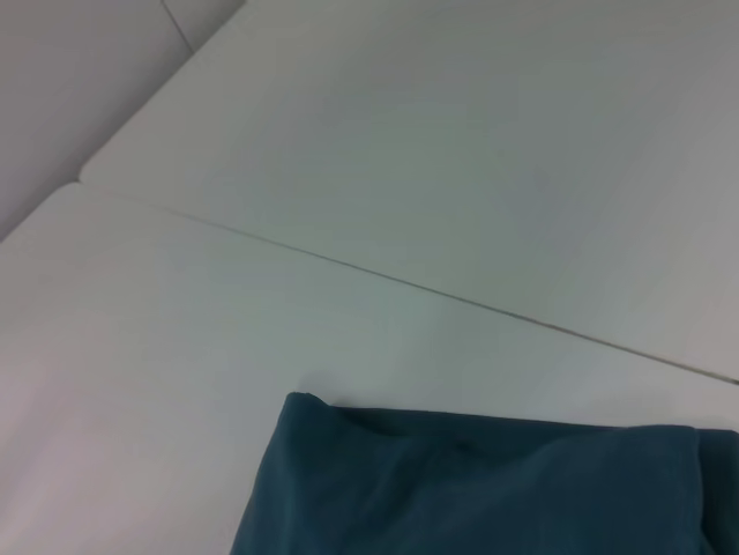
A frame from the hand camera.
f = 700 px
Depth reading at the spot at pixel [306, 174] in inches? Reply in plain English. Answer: About 25.5 inches.
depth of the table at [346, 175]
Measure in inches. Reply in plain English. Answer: It's roughly 24.7 inches from the lens.
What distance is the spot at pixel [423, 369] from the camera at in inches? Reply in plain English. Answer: I'd estimate 18.3 inches.
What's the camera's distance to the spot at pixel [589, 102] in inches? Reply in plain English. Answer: Somewhere near 22.8 inches.
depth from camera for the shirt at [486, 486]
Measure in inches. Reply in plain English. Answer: Its depth is about 15.3 inches.
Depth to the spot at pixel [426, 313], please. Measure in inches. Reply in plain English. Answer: Estimated at 19.5 inches.
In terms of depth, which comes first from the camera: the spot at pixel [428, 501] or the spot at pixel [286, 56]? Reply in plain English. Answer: The spot at pixel [428, 501].
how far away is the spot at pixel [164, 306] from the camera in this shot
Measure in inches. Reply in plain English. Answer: Close to 23.4 inches.
